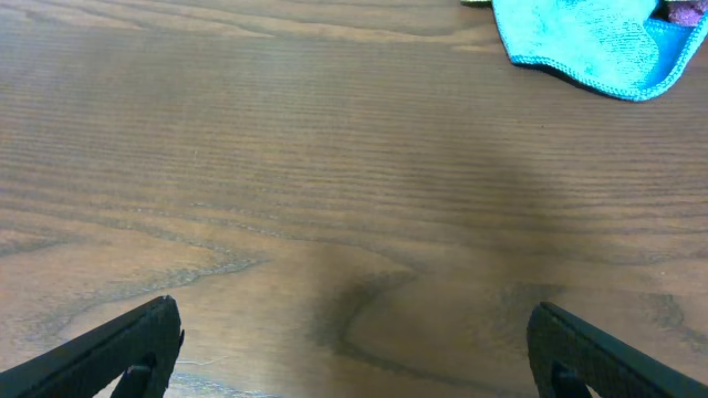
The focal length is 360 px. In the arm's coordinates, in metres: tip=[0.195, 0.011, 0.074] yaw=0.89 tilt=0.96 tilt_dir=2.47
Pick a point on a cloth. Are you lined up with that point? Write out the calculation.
Cloth: pixel (623, 51)
Spot straight below the gripper: (351, 364)
Offset right in the image ≈ 0.191 m
Offset up in the image ≈ 0.201 m
Image right, in the arm's axes = (cos(yaw), sin(yaw)) = (cos(0.89), sin(0.89)) = (0.629, 0.777)
Image up, in the arm's axes = (-sin(yaw), cos(yaw)) = (-0.777, 0.629)
Move = offset right · image right + offset up · image up = 0.191 · (0.629, 0.777) + 0.201 · (-0.777, 0.629) = (-0.036, 0.275) m
Target = tip + move = (0.195, 0.011) + (-0.036, 0.275) = (0.159, 0.286) m
Length of the move = √((-0.036)² + 0.275²) = 0.277 m
Lined up (within 0.02 m)? 0.277 ≥ 0.02, so no
